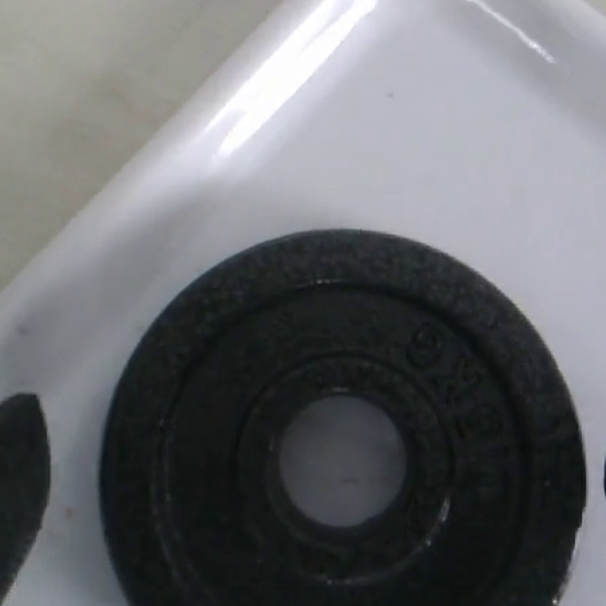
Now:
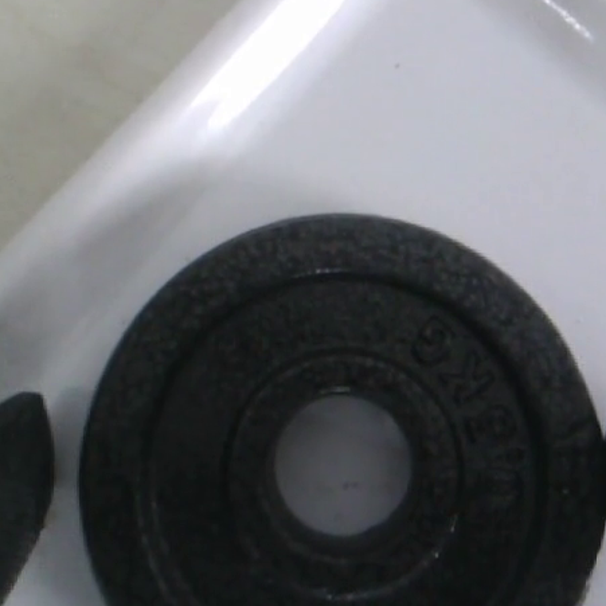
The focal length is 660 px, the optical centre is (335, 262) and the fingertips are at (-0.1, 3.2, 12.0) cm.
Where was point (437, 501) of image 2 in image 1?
[429, 493]
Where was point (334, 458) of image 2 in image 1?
[331, 455]
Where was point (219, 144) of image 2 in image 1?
[229, 167]
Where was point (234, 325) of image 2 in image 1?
[242, 331]
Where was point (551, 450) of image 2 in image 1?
[534, 446]
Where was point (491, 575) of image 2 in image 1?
[479, 559]
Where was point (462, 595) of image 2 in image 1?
[453, 578]
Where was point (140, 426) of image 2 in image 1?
[155, 424]
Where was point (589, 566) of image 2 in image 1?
[570, 552]
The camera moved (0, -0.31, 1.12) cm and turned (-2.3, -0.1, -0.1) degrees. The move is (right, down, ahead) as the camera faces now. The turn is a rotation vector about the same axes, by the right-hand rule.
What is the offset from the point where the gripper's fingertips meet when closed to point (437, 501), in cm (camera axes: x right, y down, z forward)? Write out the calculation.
In image 1: (429, 493)
Lens distortion: small
With the camera's turn undone = (429, 493) rotated by (2.3, 0.1, 0.1) degrees = (429, 464)
Disparity in y = 464 − 501 = -37 px
Pixels from centre = 464 − 262 = 202 px
Depth = (focal length × move down − pixels from centre × move ahead) ÷ disparity = (660 × (-0.31) − 202 × 1.12) ÷ (-37) = (-204.6 − 226.24) ÷ (-37) = -430.84 ÷ (-37) = 11.6 cm
Right of the camera = (x − centre x) × depth ÷ focal length = (437 − 335) × 11.6 ÷ 660 = 1.8 cm
Down from the camera = (y − centre y) × depth ÷ focal length = (501 − 262) × 11.6 ÷ 660 = 4.2 cm
From the fingertips = (right, down, depth) − fingertips = (1.8, 4.2, 11.6) − (-0.1, 3.2, 12.0) = (1.9, 1.0, -0.4) cm
Is that point where the fingertips would close? yes
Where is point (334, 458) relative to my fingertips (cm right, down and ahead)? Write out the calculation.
In image 1: (331, 455)
Lens distortion: small
With the camera's turn undone = (331, 455) rotated by (2.3, 0.1, 0.1) degrees = (332, 427)
Disparity in y = 427 − 458 = -31 px
Pixels from centre = 427 − 262 = 165 px
Depth = (focal length × move down − pixels from centre × move ahead) ÷ disparity = (660 × (-0.31) − 165 × 1.12) ÷ (-31) = (-204.6 − 184.8) ÷ (-31) = -389.4 ÷ (-31) = 12.6 cm
Right of the camera = (x − centre x) × depth ÷ focal length = (334 − 335) × 12.6 ÷ 660 = 0.0 cm
Down from the camera = (y − centre y) × depth ÷ focal length = (458 − 262) × 12.6 ÷ 660 = 3.7 cm
From the fingertips = (right, down, depth) − fingertips = (0.0, 3.7, 12.6) − (-0.1, 3.2, 12.0) = (0.1, 0.5, 0.6) cm
Is that point where the fingertips would close? yes
